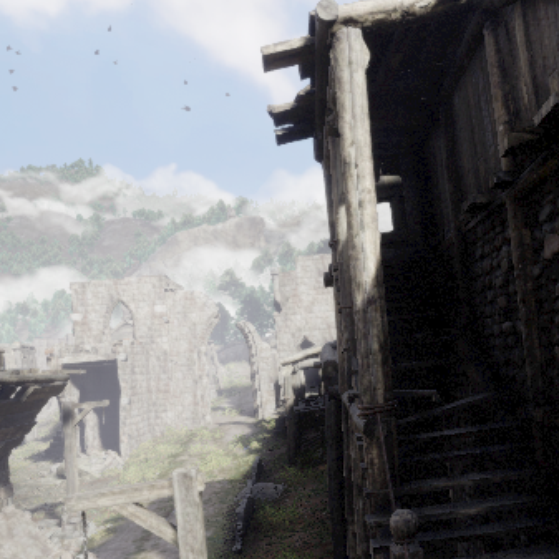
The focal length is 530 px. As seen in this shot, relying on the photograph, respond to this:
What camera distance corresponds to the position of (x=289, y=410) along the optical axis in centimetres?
2531

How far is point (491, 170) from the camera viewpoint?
7513 mm

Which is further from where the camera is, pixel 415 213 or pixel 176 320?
pixel 176 320

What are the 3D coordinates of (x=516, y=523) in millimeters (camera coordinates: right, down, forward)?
(2689, 2767, 5516)

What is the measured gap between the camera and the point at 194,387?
37153 mm

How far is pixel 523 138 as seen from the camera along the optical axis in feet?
17.1

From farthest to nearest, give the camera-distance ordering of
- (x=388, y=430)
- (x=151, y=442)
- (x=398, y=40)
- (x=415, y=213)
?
(x=151, y=442) → (x=415, y=213) → (x=398, y=40) → (x=388, y=430)

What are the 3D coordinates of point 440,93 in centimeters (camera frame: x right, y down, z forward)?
(297, -339, 952)

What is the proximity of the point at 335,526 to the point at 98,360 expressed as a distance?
22732 mm

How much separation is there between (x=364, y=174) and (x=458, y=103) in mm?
3184

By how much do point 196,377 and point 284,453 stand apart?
454 inches

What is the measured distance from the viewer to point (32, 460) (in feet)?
120

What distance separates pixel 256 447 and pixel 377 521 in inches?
966

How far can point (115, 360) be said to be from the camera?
1365 inches

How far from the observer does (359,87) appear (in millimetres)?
7139

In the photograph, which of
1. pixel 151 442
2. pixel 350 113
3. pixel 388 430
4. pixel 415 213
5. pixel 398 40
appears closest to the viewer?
pixel 388 430

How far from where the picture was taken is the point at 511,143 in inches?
208

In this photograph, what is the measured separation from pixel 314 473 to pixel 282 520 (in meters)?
5.35

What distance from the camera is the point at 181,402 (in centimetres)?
3706

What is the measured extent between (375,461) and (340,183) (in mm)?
4929

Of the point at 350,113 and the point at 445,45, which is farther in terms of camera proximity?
the point at 445,45

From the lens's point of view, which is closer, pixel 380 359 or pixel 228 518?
pixel 380 359

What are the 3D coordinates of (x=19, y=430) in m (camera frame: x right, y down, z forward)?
(-7.88, 4.74, 17.89)
